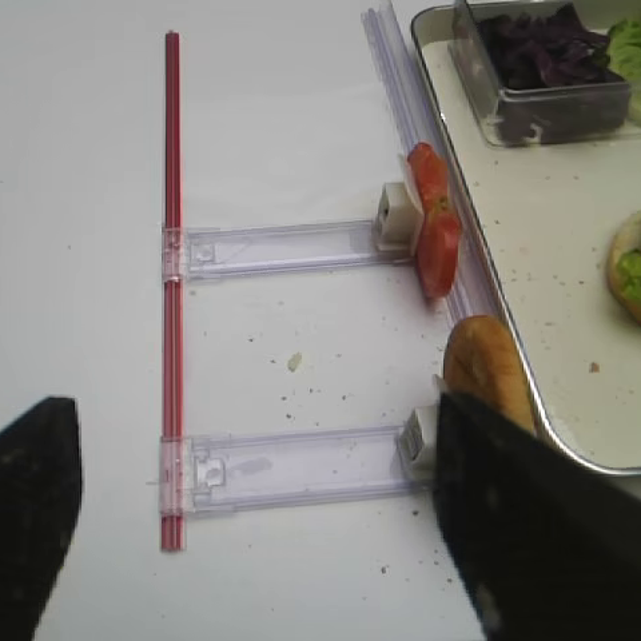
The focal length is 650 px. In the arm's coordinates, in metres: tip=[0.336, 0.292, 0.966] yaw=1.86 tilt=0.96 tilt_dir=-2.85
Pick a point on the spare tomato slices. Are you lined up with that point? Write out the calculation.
Spare tomato slices: pixel (433, 227)
Going straight down, the gripper lands at: (252, 611)
Offset right in the image ≈ 0.099 m
Offset up in the image ≈ 0.182 m
Image right, in the arm's axes = (cos(yaw), sin(yaw)) = (cos(1.86), sin(1.86)) = (-0.285, 0.958)
Image up, in the arm's axes = (-sin(yaw), cos(yaw)) = (-0.958, -0.285)
Move = offset right × image right + offset up × image up = 0.099 × (-0.285, 0.958) + 0.182 × (-0.958, -0.285) = (-0.203, 0.043) m
Target = tip + move = (0.336, 0.292) + (-0.203, 0.043) = (0.133, 0.335) m
Length of the move = √((-0.203)² + 0.043²) = 0.208 m
Lined up (within 0.02 m)? 0.208 ≥ 0.02, so no
